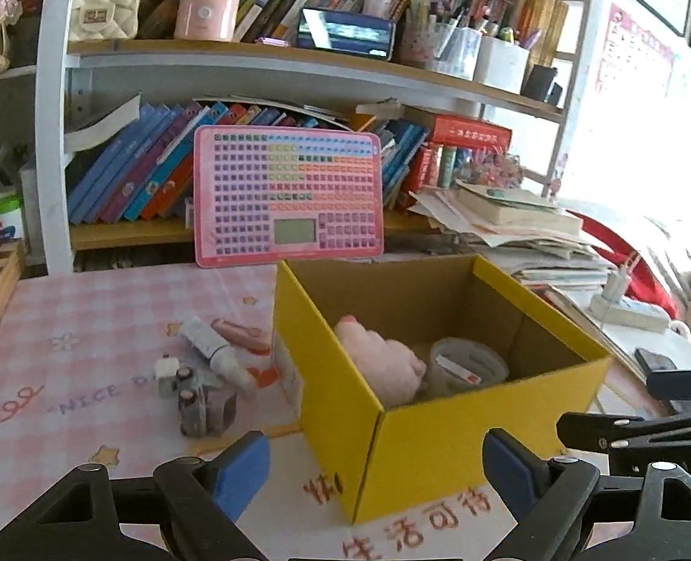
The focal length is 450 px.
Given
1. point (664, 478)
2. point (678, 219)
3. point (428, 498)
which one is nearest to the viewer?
point (664, 478)

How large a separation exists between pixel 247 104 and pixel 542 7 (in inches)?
25.06

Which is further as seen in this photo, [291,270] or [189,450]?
[291,270]

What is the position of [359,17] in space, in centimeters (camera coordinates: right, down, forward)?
(1.4, -42.3, 63.3)

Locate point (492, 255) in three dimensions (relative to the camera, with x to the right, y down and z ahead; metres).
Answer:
(0.239, -0.044, 0.712)

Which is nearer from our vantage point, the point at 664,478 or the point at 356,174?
the point at 664,478

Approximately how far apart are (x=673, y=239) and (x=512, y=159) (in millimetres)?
1070

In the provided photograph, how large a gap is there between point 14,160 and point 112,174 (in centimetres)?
21.9

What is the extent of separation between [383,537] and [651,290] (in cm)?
119.4

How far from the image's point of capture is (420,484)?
0.989 feet

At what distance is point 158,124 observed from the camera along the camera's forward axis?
0.636 metres

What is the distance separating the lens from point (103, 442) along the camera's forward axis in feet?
1.077

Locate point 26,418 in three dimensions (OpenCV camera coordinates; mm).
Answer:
(-301, 117, 328)

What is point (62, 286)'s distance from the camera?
0.548 m

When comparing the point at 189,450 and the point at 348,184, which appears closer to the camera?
the point at 189,450

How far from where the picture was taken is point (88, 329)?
0.468 meters

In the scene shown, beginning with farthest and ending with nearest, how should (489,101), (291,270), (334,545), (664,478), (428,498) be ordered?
1. (489,101)
2. (291,270)
3. (428,498)
4. (334,545)
5. (664,478)

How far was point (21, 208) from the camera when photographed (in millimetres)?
576

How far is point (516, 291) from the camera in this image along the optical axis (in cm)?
45.2

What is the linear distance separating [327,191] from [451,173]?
13.45 inches

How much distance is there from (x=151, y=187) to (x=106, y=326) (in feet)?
0.913

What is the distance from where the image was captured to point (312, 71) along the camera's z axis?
73.5 centimetres

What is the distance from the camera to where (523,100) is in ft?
2.606
